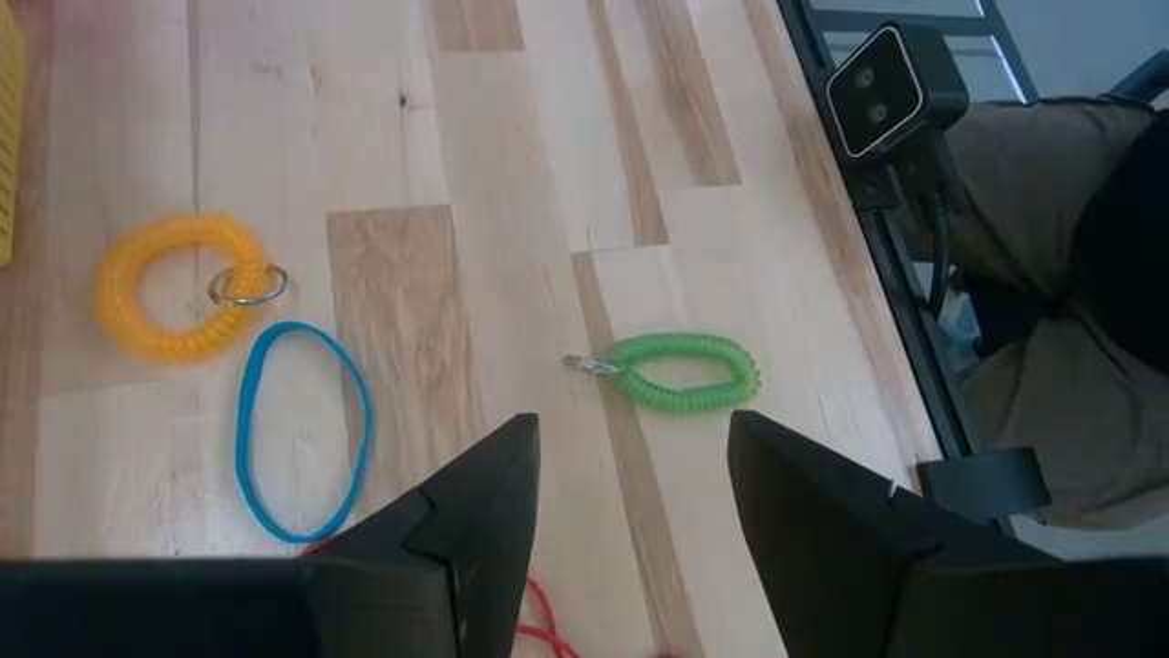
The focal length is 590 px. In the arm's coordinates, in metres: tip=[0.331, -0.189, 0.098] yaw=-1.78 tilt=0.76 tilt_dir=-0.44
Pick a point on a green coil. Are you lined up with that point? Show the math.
Green coil: pixel (680, 371)
Going straight down, the gripper lands at: (555, 502)
Gap right in the picture ~ 0.047 m
Gap up in the picture ~ 0.050 m
Picture right, in the arm's axes = (cos(yaw), sin(yaw)) = (cos(-1.78), sin(-1.78)) = (-0.208, -0.978)
Picture up, in the arm's axes = (-sin(yaw), cos(yaw)) = (0.978, -0.208)
Move = gap right * picture right + gap up * picture up = 0.047 * (-0.208, -0.978) + 0.050 * (0.978, -0.208) = (0.039, -0.056) m
Goal = tip + move = (0.331, -0.189) + (0.039, -0.056) = (0.370, -0.245) m
Length of the move = sqrt(0.039**2 + (-0.056)**2) = 0.068 m
Lined up (within 0.02 m)? 0.068 >= 0.02, so no
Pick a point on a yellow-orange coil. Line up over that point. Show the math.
Yellow-orange coil: pixel (174, 284)
Going straight down, the gripper lands at: (555, 502)
Gap right in the picture ~ -0.134 m
Gap up in the picture ~ 0.068 m
Picture right, in the arm's axes = (cos(yaw), sin(yaw)) = (cos(-1.78), sin(-1.78)) = (-0.208, -0.978)
Picture up, in the arm's axes = (-sin(yaw), cos(yaw)) = (0.978, -0.208)
Move = gap right * picture right + gap up * picture up = -0.134 * (-0.208, -0.978) + 0.068 * (0.978, -0.208) = (0.094, 0.117) m
Goal = tip + move = (0.331, -0.189) + (0.094, 0.117) = (0.425, -0.072) m
Length of the move = sqrt(0.094**2 + 0.117**2) = 0.150 m
Lined up before the move (within 0.02 m)? 0.150 >= 0.02, so no
